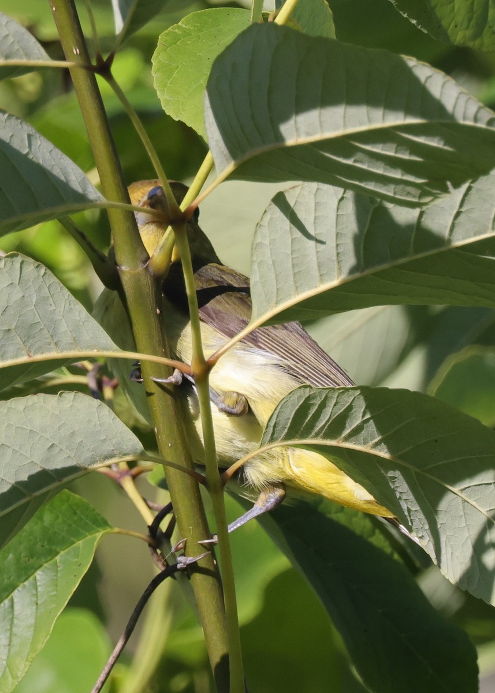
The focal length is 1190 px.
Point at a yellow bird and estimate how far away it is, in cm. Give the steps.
Pixel: (242, 374)
Endpoints: (134, 183), (370, 513)
Size in the image = sqrt((370 - 134)^2 + (513 - 183)^2) = 406 px
Real size ≈ 15.1 cm
Depth = focal length * real size / size in the image = 1190 * 15.1 / 406 = 44.3 cm
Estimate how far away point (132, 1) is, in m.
0.302
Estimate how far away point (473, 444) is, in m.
0.289
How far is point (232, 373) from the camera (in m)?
0.450
